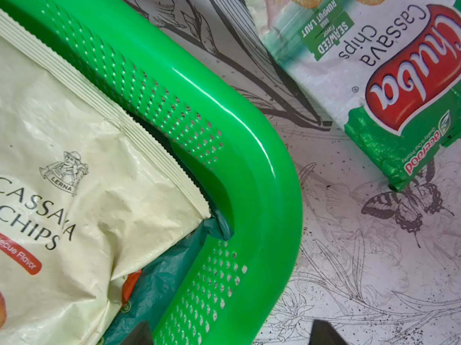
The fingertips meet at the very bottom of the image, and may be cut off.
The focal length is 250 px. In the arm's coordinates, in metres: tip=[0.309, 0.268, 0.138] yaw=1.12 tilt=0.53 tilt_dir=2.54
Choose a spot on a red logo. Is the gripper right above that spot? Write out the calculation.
Red logo: at (413, 79)
Spot straight below the gripper: (229, 299)
Gap right in the image ≈ 0.163 m
Gap up in the image ≈ 0.151 m
Image right, in the arm's axes = (cos(yaw), sin(yaw)) = (cos(1.12), sin(1.12)) = (0.436, 0.900)
Image up, in the arm's axes = (-sin(yaw), cos(yaw)) = (-0.900, 0.436)
Move = gap right * image right + gap up * image up = 0.163 * (0.436, 0.900) + 0.151 * (-0.900, 0.436) = (-0.065, 0.213) m
Target = tip + move = (0.309, 0.268) + (-0.065, 0.213) = (0.244, 0.481) m
Distance to move = sqrt((-0.065)^2 + 0.213^2) = 0.223 m
Lined up (within 0.02 m)? 0.223 >= 0.02, so no
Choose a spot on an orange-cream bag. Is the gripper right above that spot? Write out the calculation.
Orange-cream bag: at (36, 197)
Spot straight below the gripper: (229, 299)
Gap right in the image ≈ -0.130 m
Gap up in the image ≈ 0.053 m
Image right, in the arm's axes = (cos(yaw), sin(yaw)) = (cos(1.12), sin(1.12)) = (0.436, 0.900)
Image up, in the arm's axes = (-sin(yaw), cos(yaw)) = (-0.900, 0.436)
Move = gap right * image right + gap up * image up = -0.130 * (0.436, 0.900) + 0.053 * (-0.900, 0.436) = (-0.104, -0.094) m
Target = tip + move = (0.309, 0.268) + (-0.104, -0.094) = (0.205, 0.174) m
Distance to move = sqrt((-0.104)^2 + (-0.094)^2) = 0.140 m
Lined up (within 0.02 m)? 0.140 >= 0.02, so no
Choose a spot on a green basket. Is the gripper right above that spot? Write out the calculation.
Green basket: at (226, 143)
Spot straight below the gripper: (229, 299)
Gap right in the image ≈ -0.002 m
Gap up in the image ≈ 0.081 m
Image right, in the arm's axes = (cos(yaw), sin(yaw)) = (cos(1.12), sin(1.12)) = (0.436, 0.900)
Image up, in the arm's axes = (-sin(yaw), cos(yaw)) = (-0.900, 0.436)
Move = gap right * image right + gap up * image up = -0.002 * (0.436, 0.900) + 0.081 * (-0.900, 0.436) = (-0.074, 0.034) m
Target = tip + move = (0.309, 0.268) + (-0.074, 0.034) = (0.235, 0.302) m
Distance to move = sqrt((-0.074)^2 + 0.034^2) = 0.081 m
Lined up (within 0.02 m)? 0.081 >= 0.02, so no
